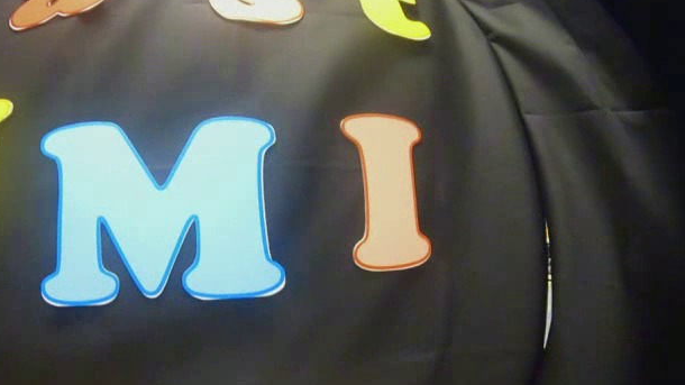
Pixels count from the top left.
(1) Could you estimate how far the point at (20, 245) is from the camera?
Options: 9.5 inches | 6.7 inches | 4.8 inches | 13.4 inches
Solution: 13.4 inches
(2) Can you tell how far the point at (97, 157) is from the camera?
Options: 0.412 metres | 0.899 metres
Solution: 0.412 metres
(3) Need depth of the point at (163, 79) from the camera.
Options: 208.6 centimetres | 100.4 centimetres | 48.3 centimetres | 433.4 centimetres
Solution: 48.3 centimetres
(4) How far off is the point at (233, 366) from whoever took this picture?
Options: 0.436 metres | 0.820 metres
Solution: 0.436 metres
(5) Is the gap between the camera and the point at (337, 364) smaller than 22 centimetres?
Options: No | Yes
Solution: No
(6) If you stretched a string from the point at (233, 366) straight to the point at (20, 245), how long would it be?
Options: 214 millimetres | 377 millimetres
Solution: 377 millimetres
